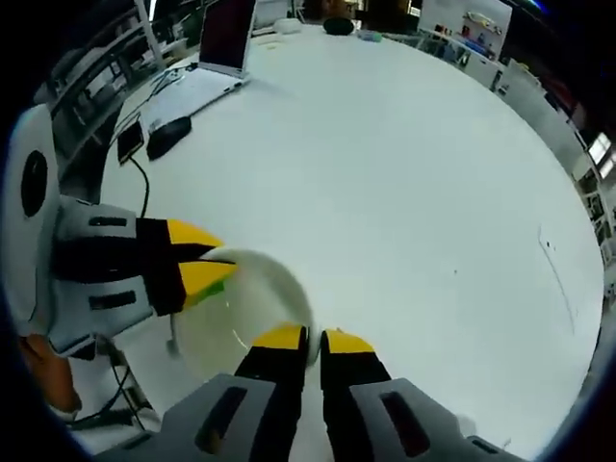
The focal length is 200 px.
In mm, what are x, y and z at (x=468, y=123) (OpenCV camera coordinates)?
(309, -217, 271)

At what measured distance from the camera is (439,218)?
19.3 cm

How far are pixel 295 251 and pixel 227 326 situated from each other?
0.296ft

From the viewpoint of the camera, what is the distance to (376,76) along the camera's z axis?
333 mm

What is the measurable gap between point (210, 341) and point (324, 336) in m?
0.089

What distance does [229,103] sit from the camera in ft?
0.999

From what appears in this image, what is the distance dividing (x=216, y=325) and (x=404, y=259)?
0.565 feet

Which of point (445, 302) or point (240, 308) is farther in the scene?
point (445, 302)

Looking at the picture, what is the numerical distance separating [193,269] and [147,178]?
271 mm

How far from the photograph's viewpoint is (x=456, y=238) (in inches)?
7.19

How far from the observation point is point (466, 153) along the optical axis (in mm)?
235

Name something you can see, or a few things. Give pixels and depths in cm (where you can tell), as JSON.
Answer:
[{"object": "bowl", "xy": [245, 308], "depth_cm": 13.2}, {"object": "phone", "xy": [128, 142]}]

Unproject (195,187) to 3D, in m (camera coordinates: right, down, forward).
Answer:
(-0.149, -0.058, 0.224)

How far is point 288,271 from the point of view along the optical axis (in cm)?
12.3

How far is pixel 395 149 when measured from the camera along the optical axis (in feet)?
0.768

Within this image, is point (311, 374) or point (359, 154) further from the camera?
point (359, 154)

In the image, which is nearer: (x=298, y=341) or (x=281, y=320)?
(x=298, y=341)

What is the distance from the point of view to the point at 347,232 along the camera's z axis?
0.191 meters
